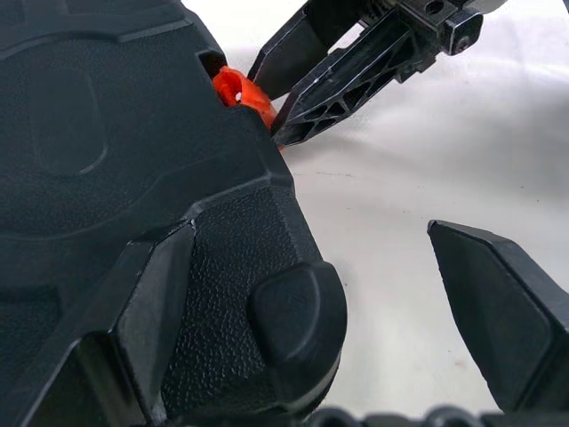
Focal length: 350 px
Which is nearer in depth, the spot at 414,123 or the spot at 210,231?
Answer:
the spot at 210,231
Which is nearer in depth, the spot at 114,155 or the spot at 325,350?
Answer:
the spot at 325,350
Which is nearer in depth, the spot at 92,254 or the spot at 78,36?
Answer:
the spot at 92,254
